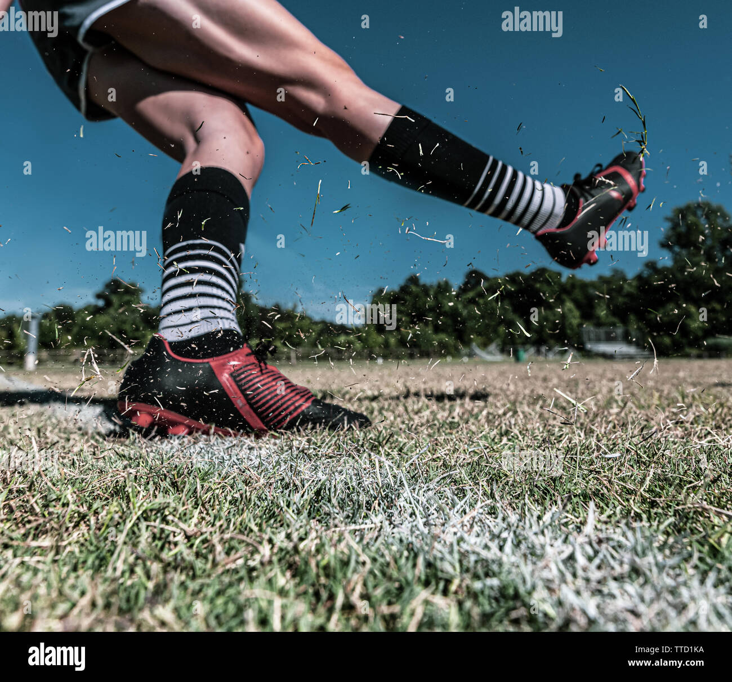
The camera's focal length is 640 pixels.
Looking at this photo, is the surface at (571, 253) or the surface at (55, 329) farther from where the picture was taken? surface at (571, 253)
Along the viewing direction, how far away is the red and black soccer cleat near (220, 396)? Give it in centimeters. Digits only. 70.1
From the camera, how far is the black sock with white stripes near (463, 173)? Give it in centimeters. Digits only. 76.1
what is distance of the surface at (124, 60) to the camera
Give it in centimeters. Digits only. 79.7
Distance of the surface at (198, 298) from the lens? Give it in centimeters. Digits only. 72.4
